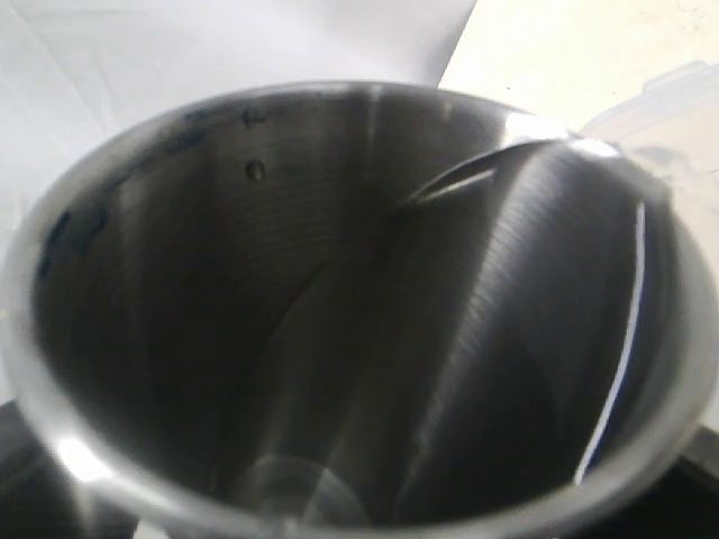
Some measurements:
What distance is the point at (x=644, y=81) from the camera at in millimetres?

~347mm.

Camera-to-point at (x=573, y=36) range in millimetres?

~407mm.

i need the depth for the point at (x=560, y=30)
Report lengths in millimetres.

~420mm.

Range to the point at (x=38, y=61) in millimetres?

~366mm.

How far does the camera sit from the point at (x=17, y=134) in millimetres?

~369mm.

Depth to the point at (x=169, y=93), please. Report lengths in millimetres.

~412mm.

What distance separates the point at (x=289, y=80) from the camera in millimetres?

~458mm.

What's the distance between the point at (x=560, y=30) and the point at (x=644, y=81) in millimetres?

~97mm.

